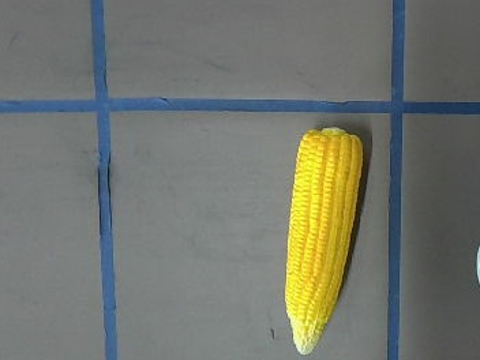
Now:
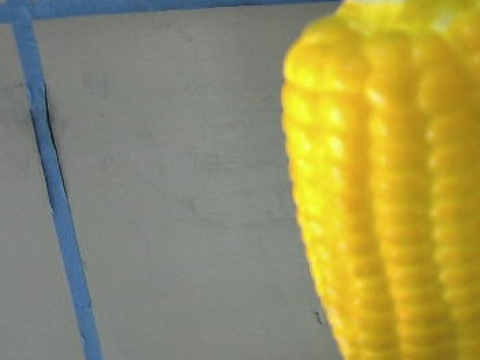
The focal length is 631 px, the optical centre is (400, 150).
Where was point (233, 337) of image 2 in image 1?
[210, 343]
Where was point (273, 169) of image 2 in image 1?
[250, 220]
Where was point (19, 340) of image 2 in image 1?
[61, 330]
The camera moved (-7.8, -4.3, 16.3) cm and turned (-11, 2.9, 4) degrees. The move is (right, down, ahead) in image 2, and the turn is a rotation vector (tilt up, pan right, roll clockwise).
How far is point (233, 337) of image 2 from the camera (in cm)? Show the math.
In image 1: (210, 343)
Lens distortion: small
With the camera's turn undone = (210, 343) rotated by (11, -2.9, -4) degrees = (193, 232)
Parallax in y = 232 − 337 = -105 px
Pixels from centre = 232 − 150 = 82 px
Depth = (focal length × move down − pixels from centre × move ahead) ÷ parallax = (631 × (-4.3) − 82 × 16.3) ÷ (-105) = (-2713.3 − 1336.6) ÷ (-105) = -4049.9 ÷ (-105) = 38.6 cm
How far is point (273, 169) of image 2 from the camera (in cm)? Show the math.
In image 1: (250, 220)
Lens distortion: small
With the camera's turn undone = (250, 220) rotated by (11, -2.9, -4) degrees = (218, 110)
Parallax in y = 110 − 169 = -59 px
Pixels from centre = 110 − 150 = -40 px
Depth = (focal length × move down − pixels from centre × move ahead) ÷ parallax = (631 × (-4.3) − (-40) × 16.3) ÷ (-59) = (-2713.3 − (-652)) ÷ (-59) = -2061.3 ÷ (-59) = 34.9 cm
